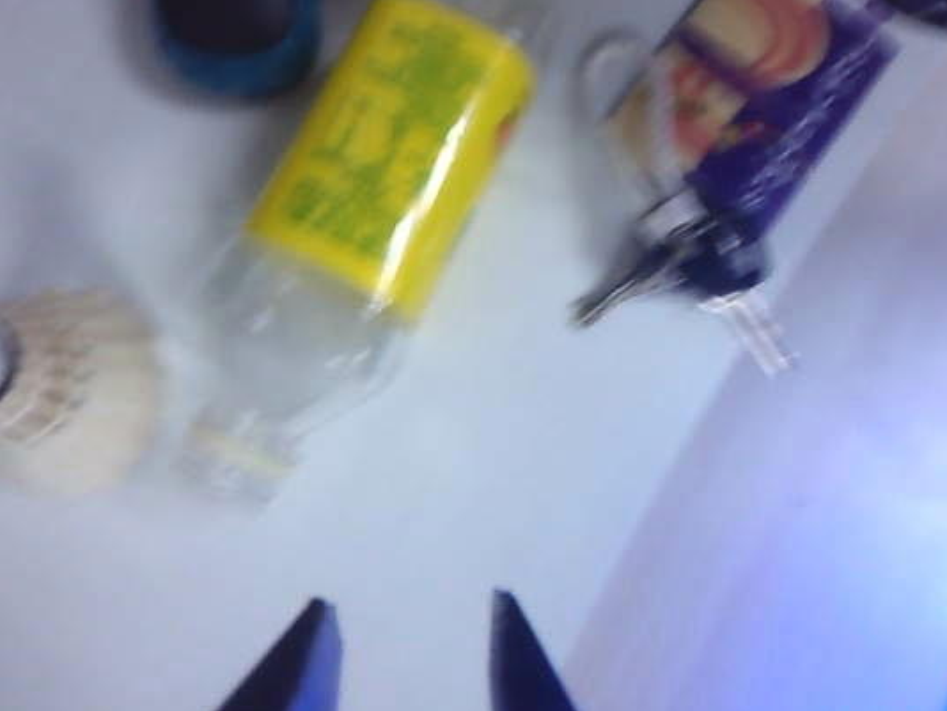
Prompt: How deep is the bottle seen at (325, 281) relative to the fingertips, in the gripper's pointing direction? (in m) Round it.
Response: Approximately 0.13 m

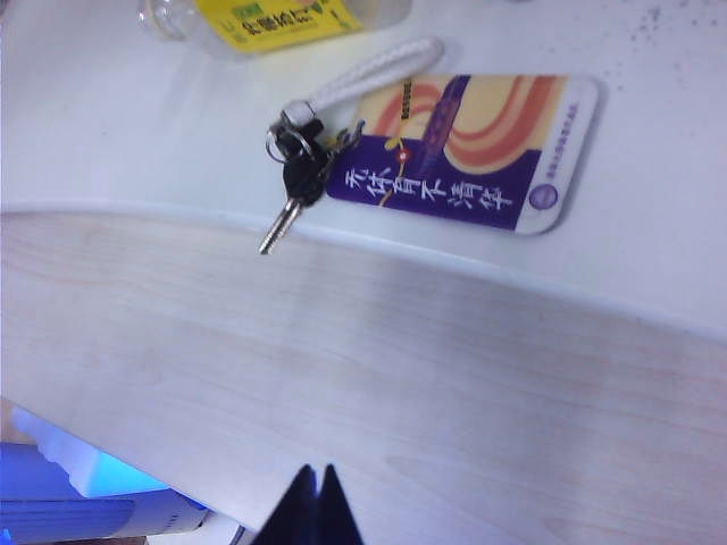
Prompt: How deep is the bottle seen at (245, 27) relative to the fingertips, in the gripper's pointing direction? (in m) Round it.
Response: Approximately 0.25 m

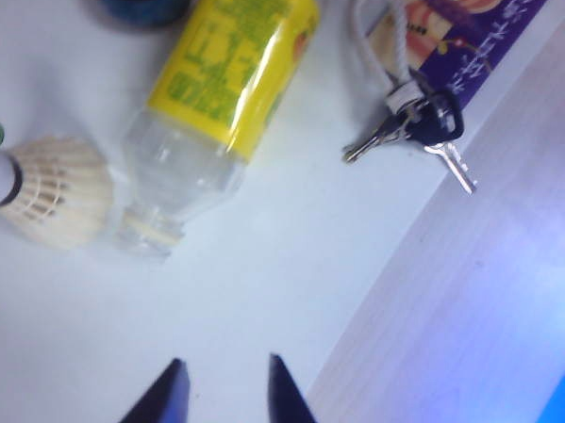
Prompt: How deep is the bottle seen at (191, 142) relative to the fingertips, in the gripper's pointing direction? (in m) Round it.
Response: Approximately 0.12 m

